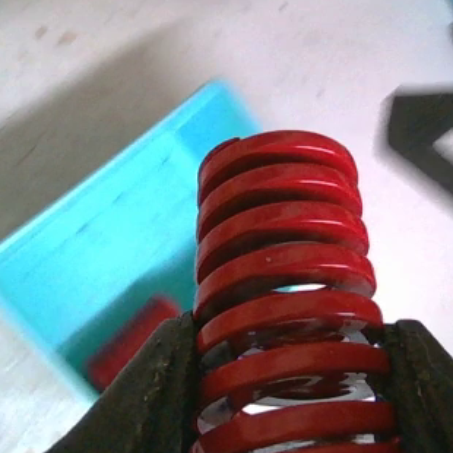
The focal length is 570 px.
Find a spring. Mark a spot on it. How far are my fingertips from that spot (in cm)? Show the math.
Where the fingertips would meet: at (299, 351), depth ≈ 9.5 cm
Spring: at (284, 262), depth ≈ 8.3 cm
Ahead = object depth − fingertip depth = 8.3 − 9.5 = -1.2 cm
Right of the fingertips ≈ -0.2 cm
Down from the fingertips ≈ -1.8 cm
Straight-line distance = √(ahead² + right² + down²) = √((-1.2)² + (-0.2)² + (-1.8)²) = 2.2 cm
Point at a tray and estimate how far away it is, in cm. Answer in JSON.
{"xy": [67, 247], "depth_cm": 29.8}
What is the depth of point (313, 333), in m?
0.080
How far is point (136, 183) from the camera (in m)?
0.324
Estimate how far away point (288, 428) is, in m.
0.069
